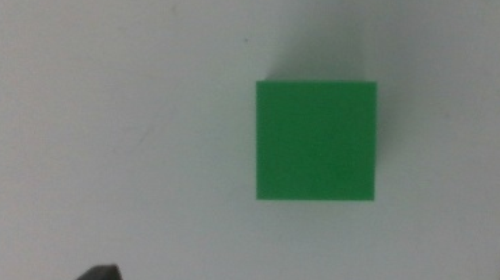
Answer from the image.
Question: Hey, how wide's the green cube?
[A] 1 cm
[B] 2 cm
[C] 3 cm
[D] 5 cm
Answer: D

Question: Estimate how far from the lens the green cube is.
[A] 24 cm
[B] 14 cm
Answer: A

